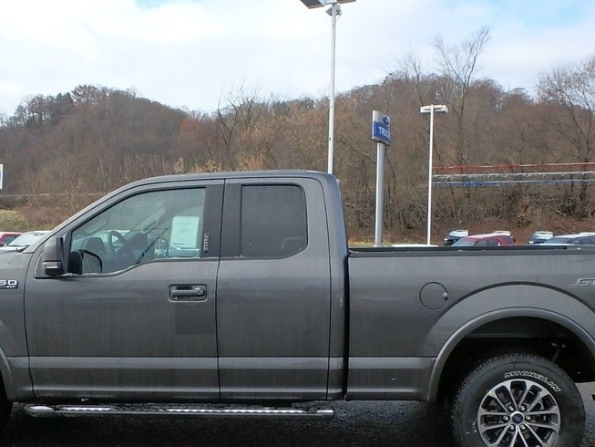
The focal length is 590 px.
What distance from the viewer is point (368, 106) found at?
5397cm

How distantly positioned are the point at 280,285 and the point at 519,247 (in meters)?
1.84

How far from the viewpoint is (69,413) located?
381 centimetres

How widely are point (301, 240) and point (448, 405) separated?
1556 mm

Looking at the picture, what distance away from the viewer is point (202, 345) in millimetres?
3818

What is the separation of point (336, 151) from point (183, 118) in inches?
841

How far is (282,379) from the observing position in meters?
3.84

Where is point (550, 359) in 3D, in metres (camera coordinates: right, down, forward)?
(1.81, 0.98, 4.28)

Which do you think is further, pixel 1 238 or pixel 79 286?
pixel 1 238

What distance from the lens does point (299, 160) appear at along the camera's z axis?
44086mm

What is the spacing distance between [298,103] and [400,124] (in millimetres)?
9581

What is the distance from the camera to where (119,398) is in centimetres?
391

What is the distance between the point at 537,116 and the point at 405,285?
52413mm

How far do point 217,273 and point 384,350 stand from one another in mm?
1209

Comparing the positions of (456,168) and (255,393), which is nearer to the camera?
(255,393)

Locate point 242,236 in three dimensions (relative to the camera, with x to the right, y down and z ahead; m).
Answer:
(-0.38, 0.09, 4.02)

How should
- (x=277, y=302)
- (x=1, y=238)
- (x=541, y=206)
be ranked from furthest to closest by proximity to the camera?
(x=541, y=206) > (x=1, y=238) > (x=277, y=302)

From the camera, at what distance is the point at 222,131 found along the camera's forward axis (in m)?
41.5

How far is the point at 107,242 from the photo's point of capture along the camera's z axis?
4.06 meters

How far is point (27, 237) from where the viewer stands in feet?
54.6

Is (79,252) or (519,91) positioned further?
(519,91)

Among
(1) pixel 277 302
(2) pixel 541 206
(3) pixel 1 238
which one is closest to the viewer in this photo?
(1) pixel 277 302

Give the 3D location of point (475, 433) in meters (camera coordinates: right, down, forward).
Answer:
(1.16, 1.37, 3.84)
